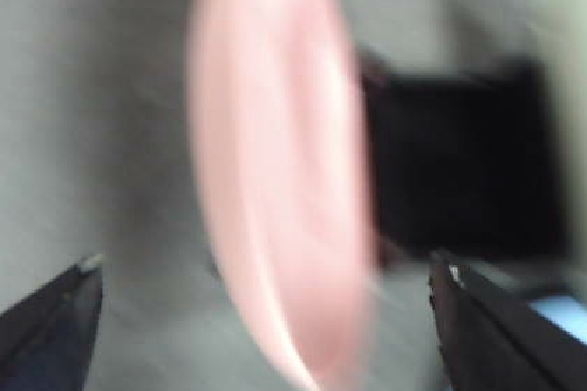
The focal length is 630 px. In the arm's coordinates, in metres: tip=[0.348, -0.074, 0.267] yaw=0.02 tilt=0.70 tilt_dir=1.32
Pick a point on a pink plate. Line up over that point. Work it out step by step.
Pink plate: at (246, 155)
Spot straight below the gripper: (175, 309)
Offset right in the picture ≈ 0.008 m
Offset up in the picture ≈ 0.043 m
Picture right, in the arm's axes = (cos(yaw), sin(yaw)) = (cos(0.02), sin(0.02)) = (1.000, 0.020)
Picture up, in the arm's axes = (-sin(yaw), cos(yaw)) = (-0.020, 1.000)
Move = offset right × picture right + offset up × picture up = 0.008 × (1.000, 0.020) + 0.043 × (-0.020, 1.000) = (0.007, 0.043) m
New position = tip + move = (0.348, -0.074) + (0.007, 0.043) = (0.355, -0.031) m
Distance to move = √(0.007² + 0.043²) = 0.044 m
Lined up before the move (within 0.02 m)? 0.044 ≥ 0.02, so no
